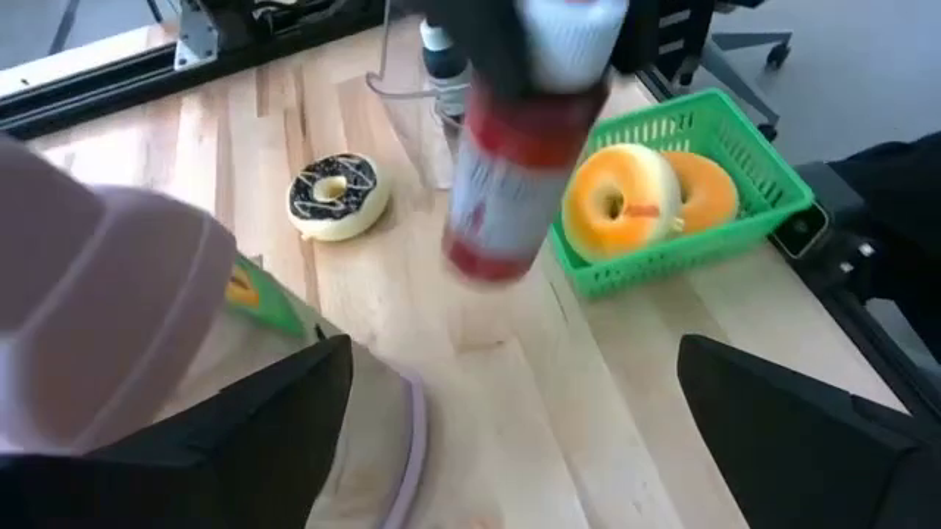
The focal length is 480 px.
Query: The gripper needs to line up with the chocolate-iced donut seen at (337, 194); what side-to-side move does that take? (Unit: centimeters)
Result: left by 12.2 cm
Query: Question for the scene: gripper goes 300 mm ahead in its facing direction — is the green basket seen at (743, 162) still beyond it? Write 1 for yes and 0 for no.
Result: 0
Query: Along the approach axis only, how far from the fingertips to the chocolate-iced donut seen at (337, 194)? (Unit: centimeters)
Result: 28.3 cm
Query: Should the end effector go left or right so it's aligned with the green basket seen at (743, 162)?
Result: right
